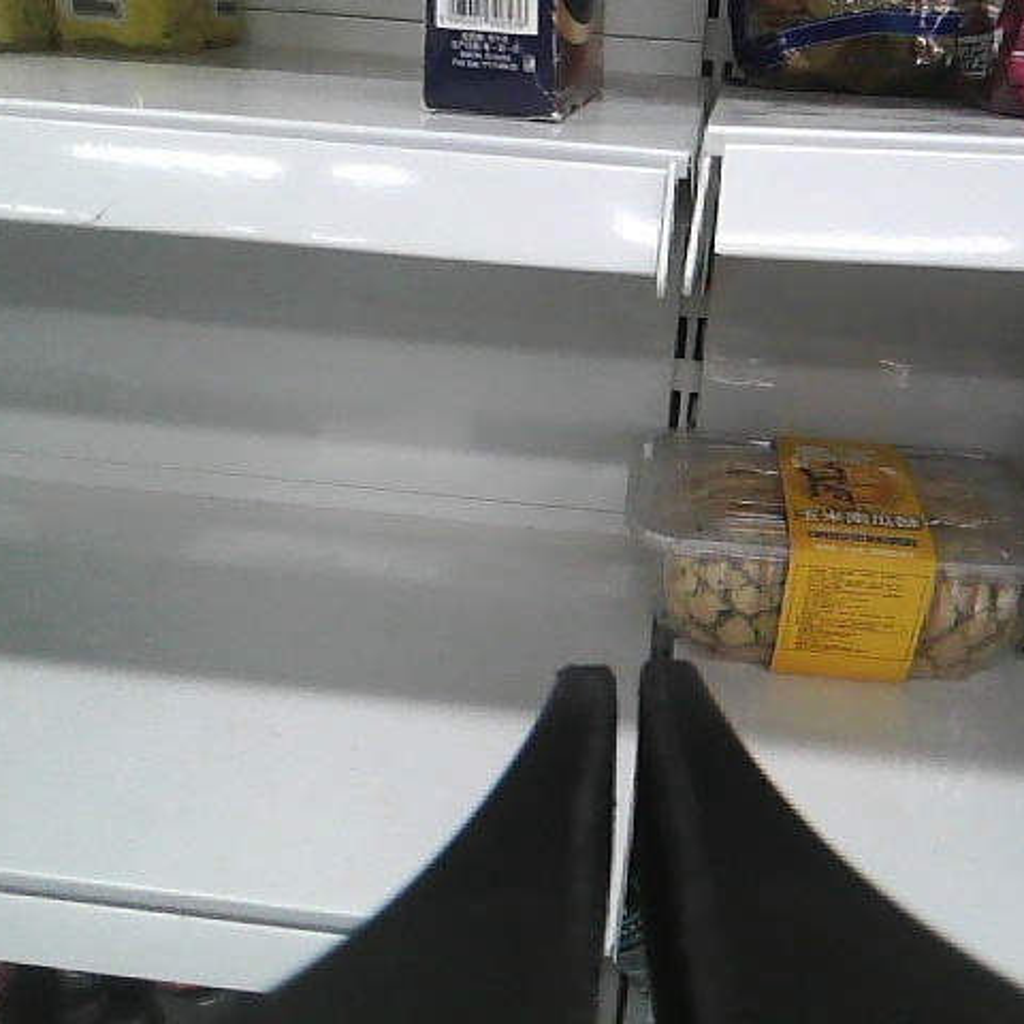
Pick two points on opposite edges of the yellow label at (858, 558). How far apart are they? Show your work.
Actual size ≈ 7.1 cm
Opposite edges: (790, 558), (935, 560)
Apparent size = √((935 - 790)² + (560 - 558)²) = 145 px
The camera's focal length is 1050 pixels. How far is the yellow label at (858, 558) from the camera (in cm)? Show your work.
Distance from the camera = focal length × actual size / apparent size = 1050 × 7.1 / 145 = 51.4 cm
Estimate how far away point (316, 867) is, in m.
0.443
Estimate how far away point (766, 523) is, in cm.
55.2
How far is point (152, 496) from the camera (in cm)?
74.2
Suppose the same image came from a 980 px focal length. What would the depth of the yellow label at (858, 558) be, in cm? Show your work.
Distance from the camera = focal length × actual size / apparent size = 980 × 7.1 / 145 = 48.0 cm
